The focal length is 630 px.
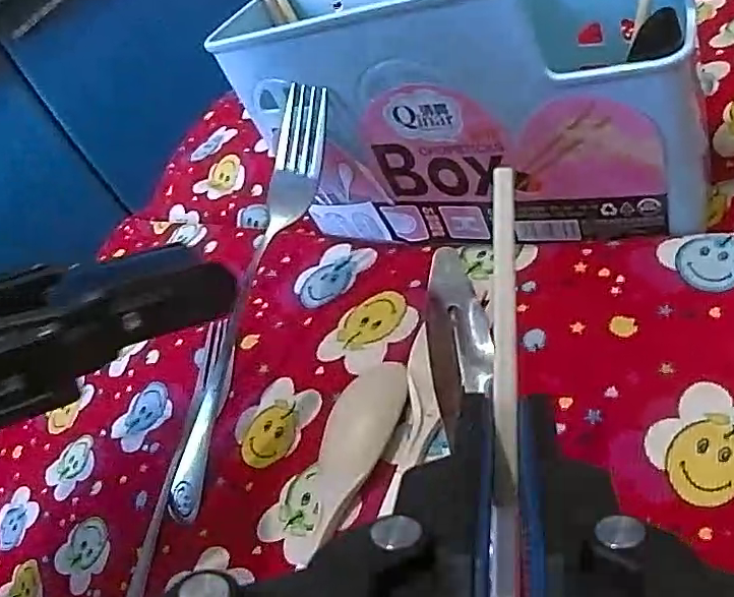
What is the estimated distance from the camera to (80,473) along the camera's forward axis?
0.940 ft

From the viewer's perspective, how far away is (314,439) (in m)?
0.229

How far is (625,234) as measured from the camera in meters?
0.220

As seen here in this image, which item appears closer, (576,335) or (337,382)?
(576,335)

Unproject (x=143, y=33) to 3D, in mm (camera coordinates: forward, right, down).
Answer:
(694, -292, -317)

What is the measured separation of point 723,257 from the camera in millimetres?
187

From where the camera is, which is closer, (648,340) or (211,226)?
(648,340)

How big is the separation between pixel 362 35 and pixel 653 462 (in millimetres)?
164

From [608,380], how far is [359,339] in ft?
0.327

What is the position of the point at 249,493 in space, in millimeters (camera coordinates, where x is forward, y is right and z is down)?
(228, -47, 74)

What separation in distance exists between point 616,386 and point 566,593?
0.120 m

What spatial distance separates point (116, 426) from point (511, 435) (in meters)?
0.241

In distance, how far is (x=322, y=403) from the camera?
0.237 metres

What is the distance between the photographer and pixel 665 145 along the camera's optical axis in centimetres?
18.4

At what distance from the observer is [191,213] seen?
40.8 cm

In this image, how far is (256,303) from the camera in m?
0.297

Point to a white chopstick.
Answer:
(502,319)

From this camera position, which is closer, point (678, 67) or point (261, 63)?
point (678, 67)
